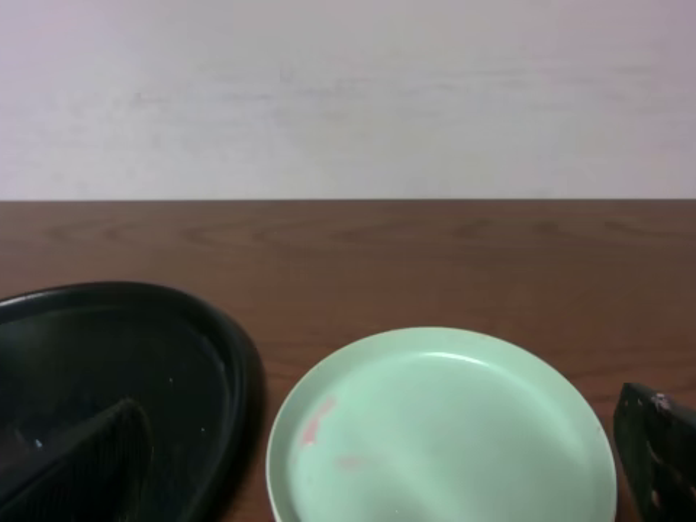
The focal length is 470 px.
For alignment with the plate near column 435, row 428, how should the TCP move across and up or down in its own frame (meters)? Move the gripper 0.041 meters right and 0.146 meters down.
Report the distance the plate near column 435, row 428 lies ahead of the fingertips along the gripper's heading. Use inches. Estimated 5.9 inches.
